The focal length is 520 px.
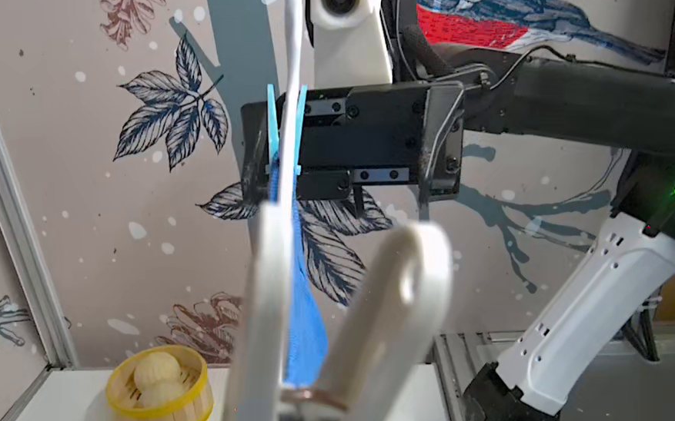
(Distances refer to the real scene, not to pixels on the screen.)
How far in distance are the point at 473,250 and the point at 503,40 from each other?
0.953 ft

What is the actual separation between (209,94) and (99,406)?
0.52 meters

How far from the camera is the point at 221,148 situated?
82.8cm

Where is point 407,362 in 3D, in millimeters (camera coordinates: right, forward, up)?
(9, 69, -19)

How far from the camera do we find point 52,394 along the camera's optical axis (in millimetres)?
833

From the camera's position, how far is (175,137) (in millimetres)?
822

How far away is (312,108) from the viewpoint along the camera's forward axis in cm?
37.4

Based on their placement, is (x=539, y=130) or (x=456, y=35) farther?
(x=456, y=35)

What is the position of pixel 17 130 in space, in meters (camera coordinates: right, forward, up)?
(-0.537, 0.812, 0.129)

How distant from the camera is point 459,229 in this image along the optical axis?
34.44 inches

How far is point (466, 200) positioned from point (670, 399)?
1.210 feet

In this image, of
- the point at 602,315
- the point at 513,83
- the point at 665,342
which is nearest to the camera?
the point at 513,83

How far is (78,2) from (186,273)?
43.5cm

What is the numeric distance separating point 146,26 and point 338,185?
53.4 centimetres

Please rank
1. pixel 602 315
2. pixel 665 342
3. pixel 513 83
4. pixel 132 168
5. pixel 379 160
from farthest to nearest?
pixel 665 342
pixel 132 168
pixel 602 315
pixel 513 83
pixel 379 160

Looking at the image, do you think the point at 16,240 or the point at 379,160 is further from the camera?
the point at 16,240

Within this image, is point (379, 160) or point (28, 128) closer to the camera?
point (379, 160)

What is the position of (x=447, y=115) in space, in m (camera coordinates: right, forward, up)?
(0.061, 0.336, 0.050)

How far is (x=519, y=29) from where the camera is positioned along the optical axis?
0.78 m

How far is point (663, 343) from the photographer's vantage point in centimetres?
88.7

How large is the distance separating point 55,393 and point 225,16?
2.176 feet

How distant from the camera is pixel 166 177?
33.17 inches

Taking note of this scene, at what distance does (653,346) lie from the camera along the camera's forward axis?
860 millimetres
